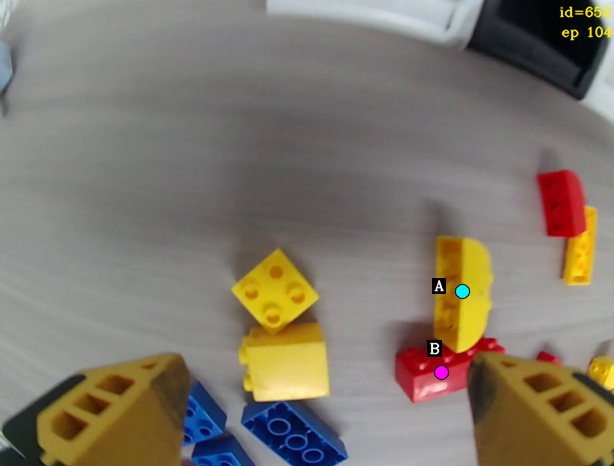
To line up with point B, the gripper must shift right.
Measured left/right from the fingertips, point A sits 7.2cm right.
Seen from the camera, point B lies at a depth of 15.2cm.
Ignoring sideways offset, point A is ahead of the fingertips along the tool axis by 6.3cm.
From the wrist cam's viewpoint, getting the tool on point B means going down.
